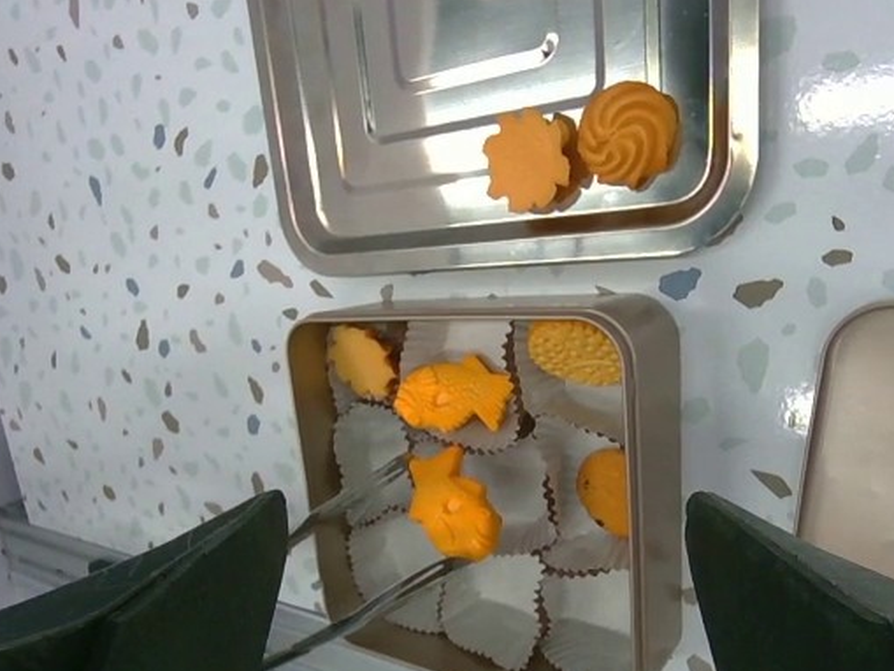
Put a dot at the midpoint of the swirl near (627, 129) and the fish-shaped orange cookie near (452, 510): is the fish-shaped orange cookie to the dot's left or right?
left
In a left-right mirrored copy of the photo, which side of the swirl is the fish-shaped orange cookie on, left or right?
right
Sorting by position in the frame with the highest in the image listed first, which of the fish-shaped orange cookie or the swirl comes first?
the swirl
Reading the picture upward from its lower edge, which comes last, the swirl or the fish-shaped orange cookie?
the swirl
